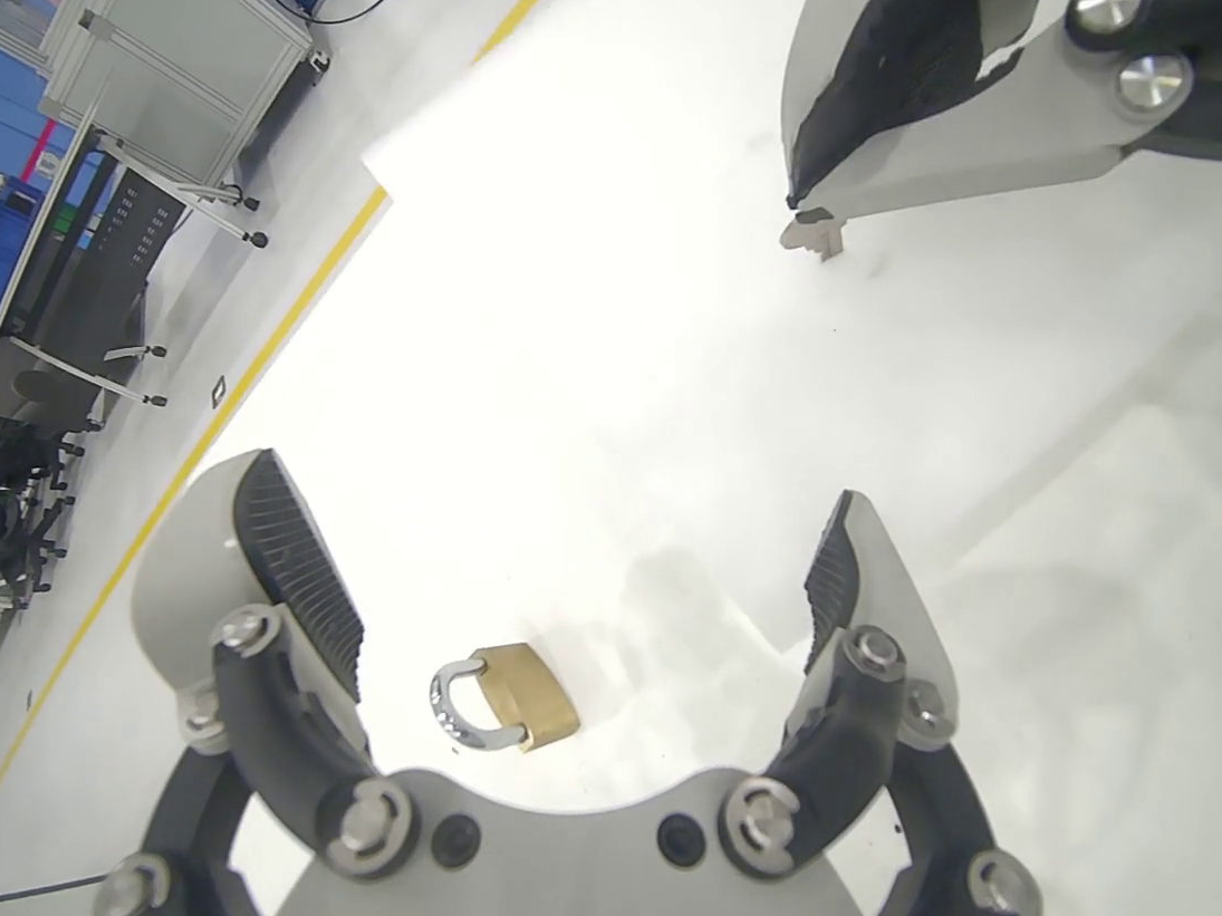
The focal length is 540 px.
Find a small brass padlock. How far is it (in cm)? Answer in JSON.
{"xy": [531, 706], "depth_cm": 21.0}
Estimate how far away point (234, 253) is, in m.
2.52
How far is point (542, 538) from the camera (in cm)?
25.0
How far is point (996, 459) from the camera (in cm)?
16.1
